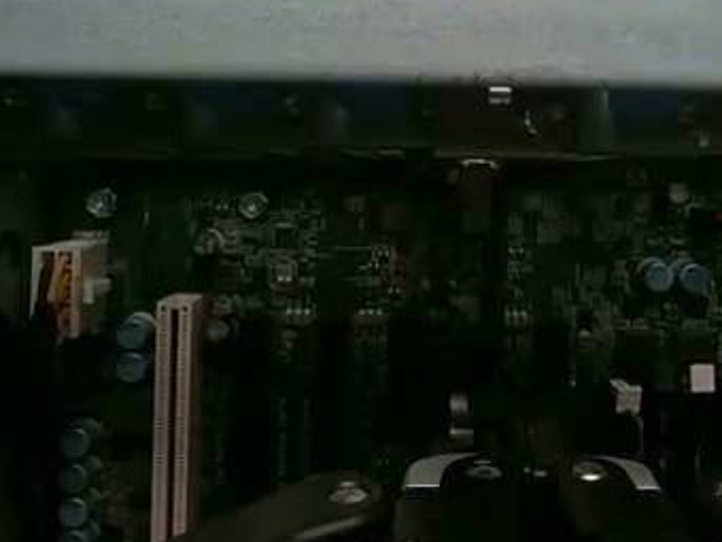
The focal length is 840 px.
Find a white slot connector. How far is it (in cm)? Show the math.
Pixel: (75, 288)
Edges: (70, 241), (70, 336)
Size in the image = 336 - 241 = 95 px
Actual size ≈ 2.4 cm
Depth = focal length × actual size / size in the image = 840 × 2.4 / 95 = 21.2 cm
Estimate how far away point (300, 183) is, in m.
0.235
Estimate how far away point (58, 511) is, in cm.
22.2
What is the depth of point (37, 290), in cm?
20.2
